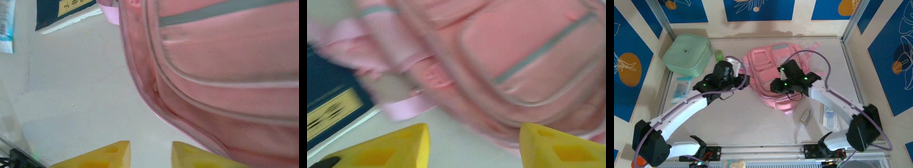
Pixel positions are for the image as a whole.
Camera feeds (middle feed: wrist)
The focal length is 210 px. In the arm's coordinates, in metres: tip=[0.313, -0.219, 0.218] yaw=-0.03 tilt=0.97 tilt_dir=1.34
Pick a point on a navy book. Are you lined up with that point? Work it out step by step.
Navy book: at (327, 102)
Where the gripper would land if lowered straight down: (439, 149)
Gap right in the picture ~ -0.127 m
Gap up in the picture ~ 0.052 m
Picture right, in the arm's axes = (cos(yaw), sin(yaw)) = (cos(-0.03), sin(-0.03)) = (1.000, -0.030)
Picture up, in the arm's axes = (-sin(yaw), cos(yaw)) = (0.030, 1.000)
Move = gap right * picture right + gap up * picture up = -0.127 * (1.000, -0.030) + 0.052 * (0.030, 1.000) = (-0.125, 0.056) m
New position = tip + move = (0.313, -0.219) + (-0.125, 0.056) = (0.188, -0.163) m
Distance to move = sqrt((-0.125)**2 + 0.056**2) = 0.137 m
Lined up (within 0.02 m)? 0.137 >= 0.02, so no
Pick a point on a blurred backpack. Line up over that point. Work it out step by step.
Blurred backpack: at (513, 35)
Where the gripper would land if lowered straight down: (439, 149)
Gap right in the picture ~ 0.096 m
Gap up in the picture ~ 0.148 m
Picture right, in the arm's axes = (cos(yaw), sin(yaw)) = (cos(-0.03), sin(-0.03)) = (1.000, -0.030)
Picture up, in the arm's axes = (-sin(yaw), cos(yaw)) = (0.030, 1.000)
Move = gap right * picture right + gap up * picture up = 0.096 * (1.000, -0.030) + 0.148 * (0.030, 1.000) = (0.100, 0.145) m
New position = tip + move = (0.313, -0.219) + (0.100, 0.145) = (0.413, -0.074) m
Distance to move = sqrt(0.100**2 + 0.145**2) = 0.176 m
Lined up already (within 0.02 m)? 0.176 >= 0.02, so no
